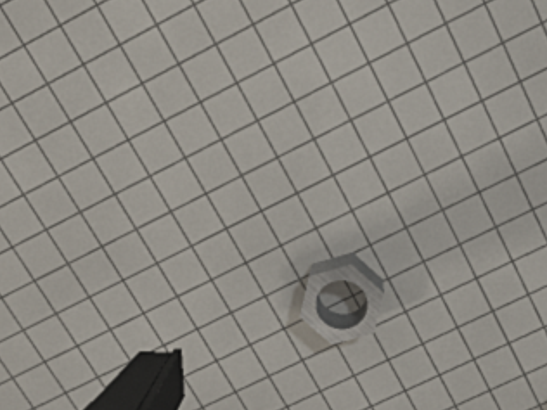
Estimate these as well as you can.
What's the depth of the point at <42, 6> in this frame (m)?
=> 0.154 m
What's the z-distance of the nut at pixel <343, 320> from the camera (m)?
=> 0.157 m
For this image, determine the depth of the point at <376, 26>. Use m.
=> 0.146 m
